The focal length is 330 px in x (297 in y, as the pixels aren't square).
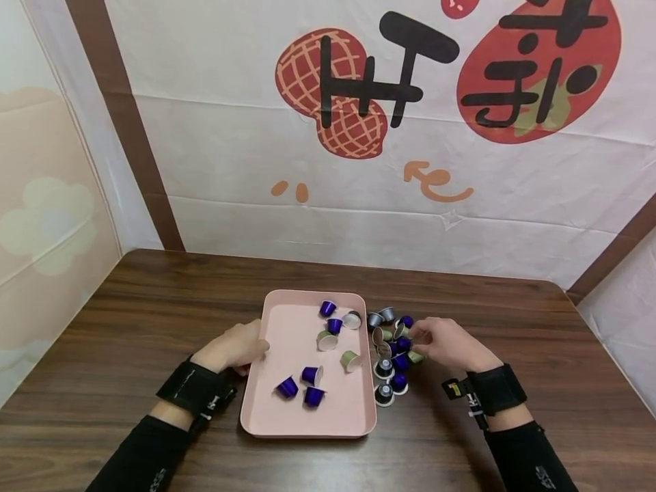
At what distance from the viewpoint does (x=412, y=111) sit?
519 millimetres

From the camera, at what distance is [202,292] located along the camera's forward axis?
666 mm

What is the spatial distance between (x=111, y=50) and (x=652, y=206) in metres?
0.954

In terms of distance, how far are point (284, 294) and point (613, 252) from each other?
722mm

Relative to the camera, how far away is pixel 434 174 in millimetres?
598

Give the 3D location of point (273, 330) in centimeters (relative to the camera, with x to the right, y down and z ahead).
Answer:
(-9.8, 17.0, 60.2)

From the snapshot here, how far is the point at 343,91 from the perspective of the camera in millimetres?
492

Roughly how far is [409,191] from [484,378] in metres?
0.377

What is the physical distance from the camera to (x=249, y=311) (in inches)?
25.34

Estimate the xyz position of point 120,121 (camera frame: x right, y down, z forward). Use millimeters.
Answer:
(-322, -215, 528)

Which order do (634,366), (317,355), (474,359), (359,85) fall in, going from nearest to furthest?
(474,359) < (359,85) < (317,355) < (634,366)

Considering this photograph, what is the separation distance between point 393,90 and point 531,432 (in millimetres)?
549

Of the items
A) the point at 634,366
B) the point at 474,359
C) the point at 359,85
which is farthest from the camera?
the point at 634,366

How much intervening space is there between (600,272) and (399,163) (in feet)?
1.924

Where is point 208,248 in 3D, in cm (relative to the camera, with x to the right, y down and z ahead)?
(-26.3, 0.6, 73.8)

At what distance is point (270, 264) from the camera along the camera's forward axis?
0.744m

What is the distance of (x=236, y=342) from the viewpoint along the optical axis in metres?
0.478

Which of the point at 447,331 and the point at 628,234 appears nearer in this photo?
the point at 447,331

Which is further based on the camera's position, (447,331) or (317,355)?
(317,355)

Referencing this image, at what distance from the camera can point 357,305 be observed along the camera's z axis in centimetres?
62.3

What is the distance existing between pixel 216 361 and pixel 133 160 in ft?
1.320

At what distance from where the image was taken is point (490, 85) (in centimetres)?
49.0

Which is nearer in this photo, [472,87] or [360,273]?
[472,87]
